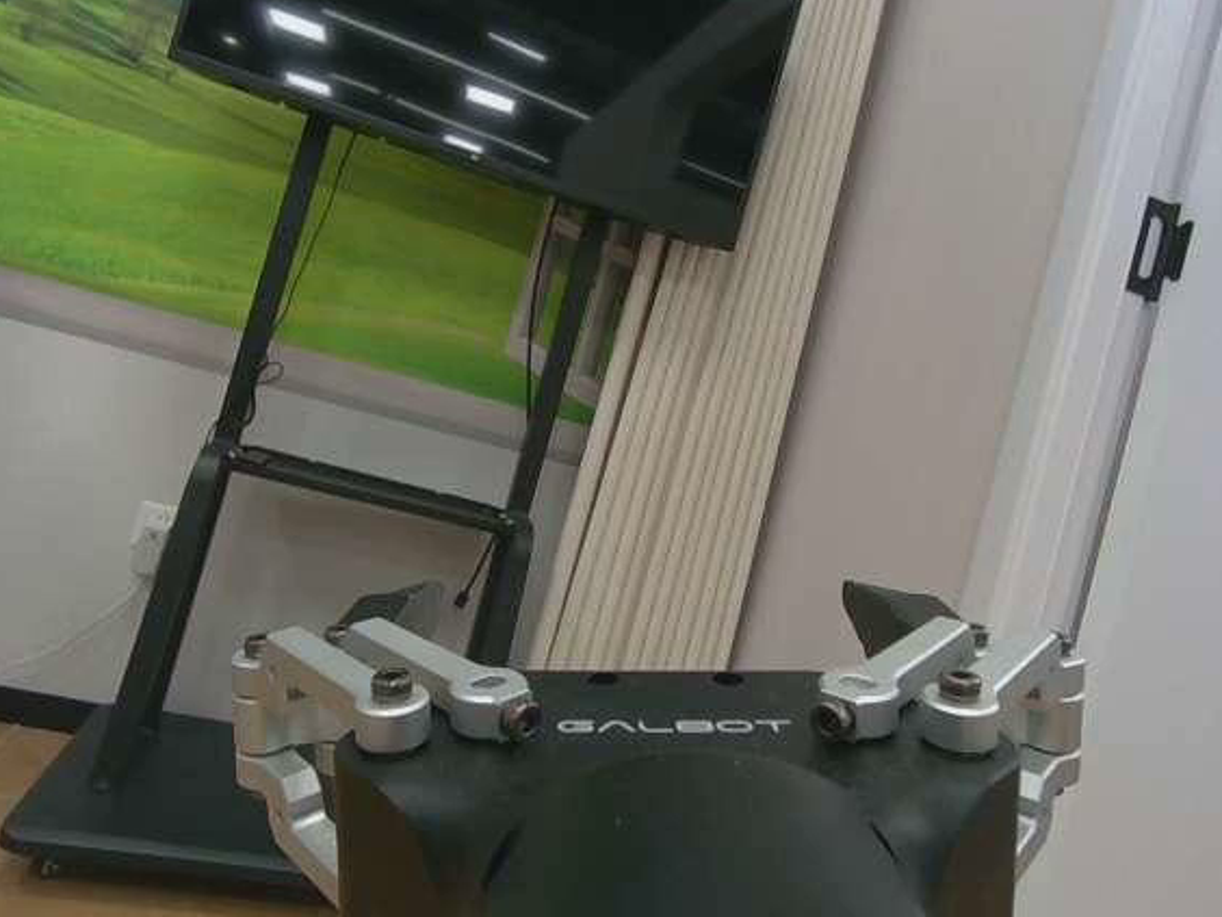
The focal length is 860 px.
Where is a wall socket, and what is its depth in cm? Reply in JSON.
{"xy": [152, 521], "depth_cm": 155.0}
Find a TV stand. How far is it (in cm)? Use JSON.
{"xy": [115, 803], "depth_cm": 122.4}
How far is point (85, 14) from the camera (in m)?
1.503
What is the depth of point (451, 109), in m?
1.400
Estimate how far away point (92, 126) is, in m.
1.513
